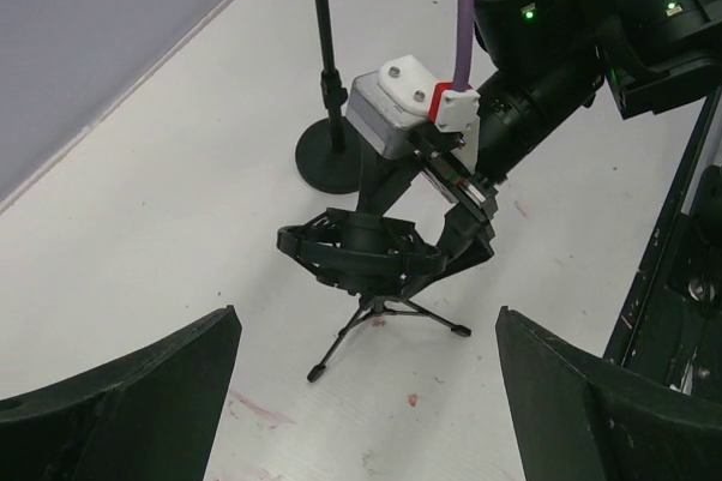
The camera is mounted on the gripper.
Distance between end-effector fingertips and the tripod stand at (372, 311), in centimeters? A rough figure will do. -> 38
